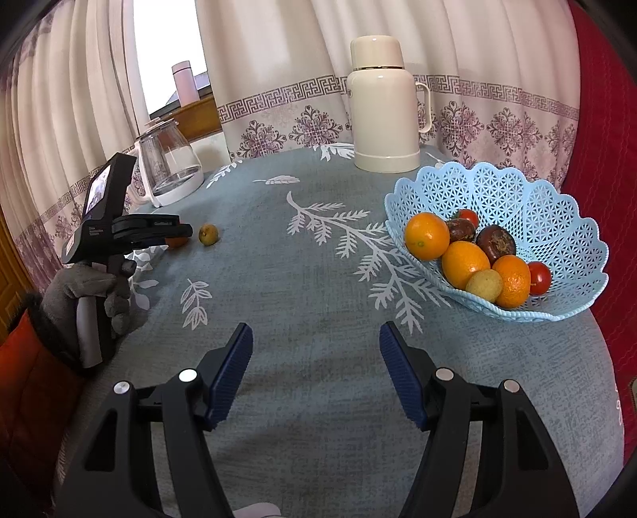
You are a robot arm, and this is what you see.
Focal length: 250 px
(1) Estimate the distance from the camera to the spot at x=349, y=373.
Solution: About 141 millimeters
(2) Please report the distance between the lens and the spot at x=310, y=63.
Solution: About 458 millimeters
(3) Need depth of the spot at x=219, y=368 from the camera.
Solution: About 77 millimeters
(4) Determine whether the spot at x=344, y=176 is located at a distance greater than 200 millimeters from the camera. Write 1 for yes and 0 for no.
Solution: 1
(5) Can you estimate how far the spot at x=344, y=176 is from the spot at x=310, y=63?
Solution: About 361 millimeters
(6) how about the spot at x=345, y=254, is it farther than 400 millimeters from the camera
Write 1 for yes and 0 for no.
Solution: 0
